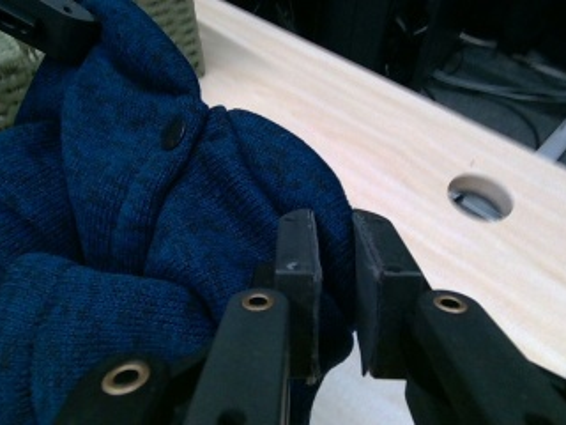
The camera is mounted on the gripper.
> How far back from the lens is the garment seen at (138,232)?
10.9 centimeters
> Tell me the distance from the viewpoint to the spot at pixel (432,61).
168.9 centimeters
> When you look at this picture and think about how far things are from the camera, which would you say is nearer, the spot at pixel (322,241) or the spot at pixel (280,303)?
the spot at pixel (280,303)
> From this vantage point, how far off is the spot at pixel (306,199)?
10.2 centimeters
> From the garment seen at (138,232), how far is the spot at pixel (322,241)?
5.2 centimeters
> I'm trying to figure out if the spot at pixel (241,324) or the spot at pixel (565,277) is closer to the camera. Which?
the spot at pixel (241,324)
